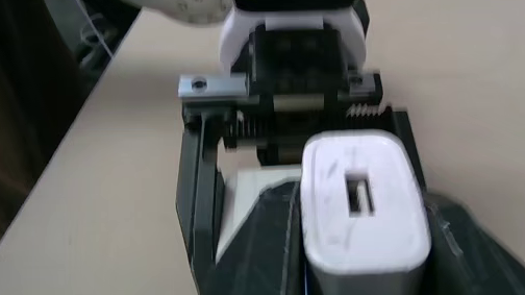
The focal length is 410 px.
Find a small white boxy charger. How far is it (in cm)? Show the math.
Pixel: (367, 237)
Endpoints: (309, 265), (424, 261)
Apparent size = sqrt((424 - 309)^2 + (265 - 261)^2) = 115 px
True size ≈ 1.9 cm
Depth = focal length * true size / apparent size = 410 * 1.9 / 115 = 6.8 cm
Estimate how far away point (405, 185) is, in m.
0.082
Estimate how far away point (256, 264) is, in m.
0.065
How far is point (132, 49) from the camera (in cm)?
32.3
